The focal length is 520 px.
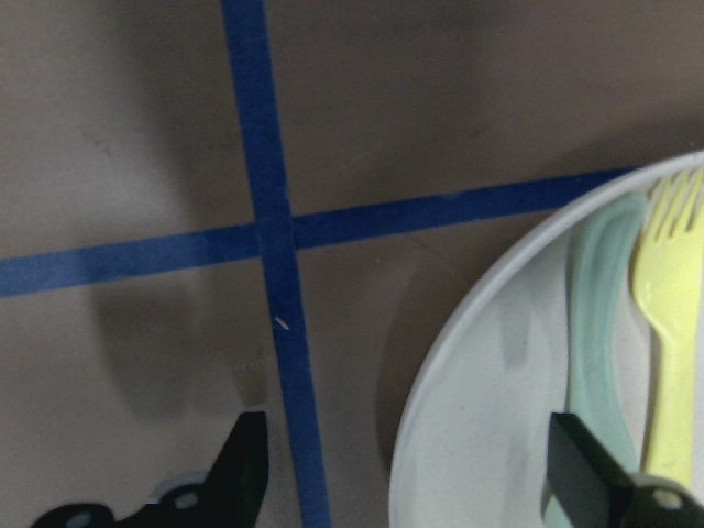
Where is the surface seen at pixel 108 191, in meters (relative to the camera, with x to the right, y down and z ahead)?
(-0.069, -0.020, 0.141)

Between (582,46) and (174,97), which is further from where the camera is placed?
(582,46)

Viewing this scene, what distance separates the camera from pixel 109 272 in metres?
0.15

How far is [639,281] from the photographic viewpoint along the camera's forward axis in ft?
0.57

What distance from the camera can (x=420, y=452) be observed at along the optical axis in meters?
0.18

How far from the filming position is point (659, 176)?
0.16 m

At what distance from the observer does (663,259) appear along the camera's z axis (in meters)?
0.17

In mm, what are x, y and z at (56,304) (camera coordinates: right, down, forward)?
(-88, 12, 148)

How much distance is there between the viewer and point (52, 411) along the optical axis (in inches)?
6.25

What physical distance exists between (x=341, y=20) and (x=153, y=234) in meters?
0.08

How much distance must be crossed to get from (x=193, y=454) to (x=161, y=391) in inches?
1.09

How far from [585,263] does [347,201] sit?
0.08 meters

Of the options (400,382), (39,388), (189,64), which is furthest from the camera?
(400,382)

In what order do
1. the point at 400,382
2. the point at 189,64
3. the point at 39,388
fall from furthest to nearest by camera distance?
1. the point at 400,382
2. the point at 39,388
3. the point at 189,64

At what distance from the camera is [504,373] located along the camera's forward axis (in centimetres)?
18.6

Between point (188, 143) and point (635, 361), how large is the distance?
174 millimetres

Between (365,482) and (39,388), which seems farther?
(365,482)

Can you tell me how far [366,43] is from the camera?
0.14 m

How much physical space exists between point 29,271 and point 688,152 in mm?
216

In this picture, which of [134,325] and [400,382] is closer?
[134,325]

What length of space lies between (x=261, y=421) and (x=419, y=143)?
93 millimetres

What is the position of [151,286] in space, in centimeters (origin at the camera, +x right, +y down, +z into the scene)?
(-6.2, 0.7, 15.3)

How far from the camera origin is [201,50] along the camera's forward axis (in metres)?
0.13
